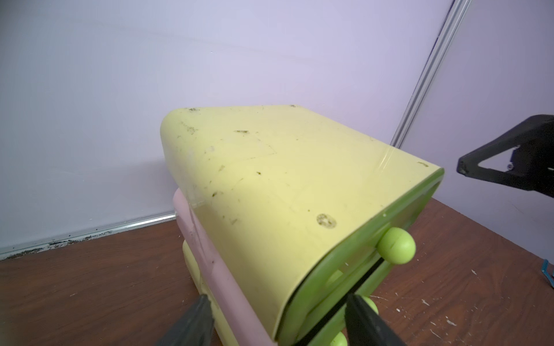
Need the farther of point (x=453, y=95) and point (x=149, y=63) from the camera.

Point (x=453, y=95) lies farther out.

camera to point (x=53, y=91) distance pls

It's about 244 mm away.

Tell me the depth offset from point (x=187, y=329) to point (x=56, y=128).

Close to 191 mm.

